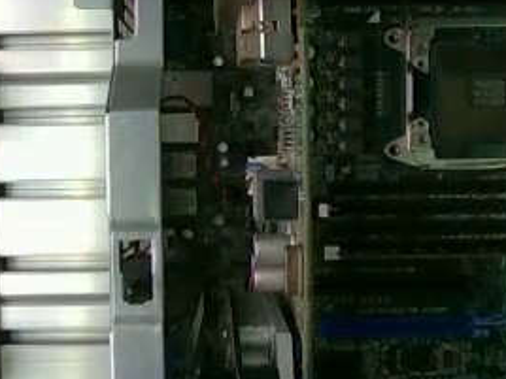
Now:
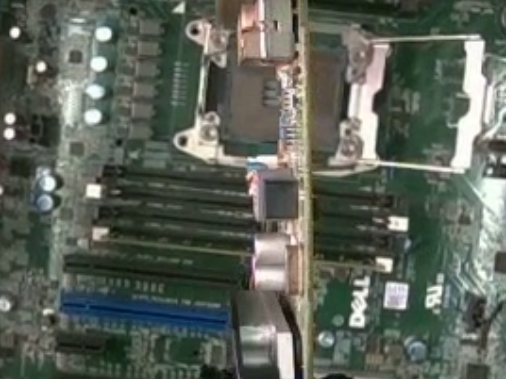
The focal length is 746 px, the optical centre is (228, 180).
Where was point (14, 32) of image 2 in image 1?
[217, 61]
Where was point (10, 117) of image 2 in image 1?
[222, 147]
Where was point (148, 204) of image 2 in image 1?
[364, 217]
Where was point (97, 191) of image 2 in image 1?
[325, 210]
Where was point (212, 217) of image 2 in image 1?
[430, 222]
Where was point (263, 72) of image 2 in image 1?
[466, 72]
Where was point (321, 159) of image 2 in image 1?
out of view
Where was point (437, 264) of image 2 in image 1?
out of view
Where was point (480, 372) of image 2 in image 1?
out of view
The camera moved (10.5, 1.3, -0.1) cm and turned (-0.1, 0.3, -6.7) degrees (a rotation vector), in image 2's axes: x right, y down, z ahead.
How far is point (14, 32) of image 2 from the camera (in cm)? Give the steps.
In image 1: (217, 61)
Lens distortion: small
Corrected for the turn = (217, 61) rotated by (0.1, -0.3, 6.7) degrees = (227, 59)
Shift in x = 227 - 14 = 213 px
Pixels from centre = 227 - 228 = -1 px
Depth = (focal length * move right - pixels from centre * move ahead) / shift = (746 * 10.5 - (-1) * (-0.1)) / 213 = (7833 - 0.1) / 213 = 7832.9 / 213 = 36.8 cm
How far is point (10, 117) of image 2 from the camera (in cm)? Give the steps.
In image 1: (222, 147)
Lens distortion: small
Corrected for the turn = (222, 147) rotated by (0.1, -0.3, 6.7) degrees = (222, 145)
Shift in x = 222 - 10 = 212 px
Pixels from centre = 222 - 228 = -6 px
Depth = (focal length * move right - pixels from centre * move ahead) / shift = (746 * 10.5 - (-6) * (-0.1)) / 212 = (7833 - 0.6) / 212 = 7832.4 / 212 = 36.9 cm
